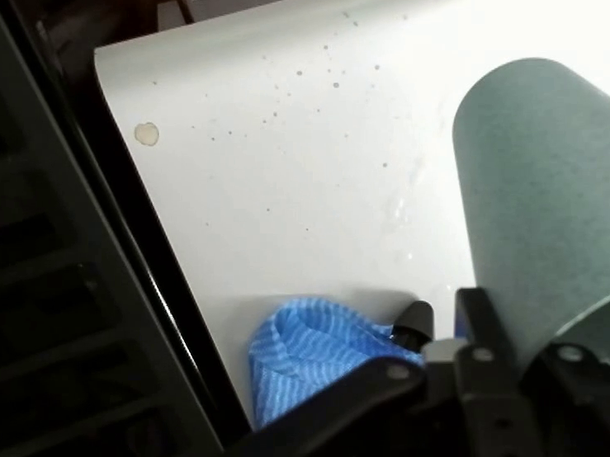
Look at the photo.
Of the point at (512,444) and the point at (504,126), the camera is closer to the point at (512,444).
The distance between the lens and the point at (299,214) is 374 mm.
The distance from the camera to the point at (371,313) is 413 mm.
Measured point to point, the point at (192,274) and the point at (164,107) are 100 mm apart.
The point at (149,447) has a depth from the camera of 387 mm.
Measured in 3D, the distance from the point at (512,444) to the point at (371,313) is 328 mm.
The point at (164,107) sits 336 mm from the camera.
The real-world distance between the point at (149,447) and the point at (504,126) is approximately 311 mm.
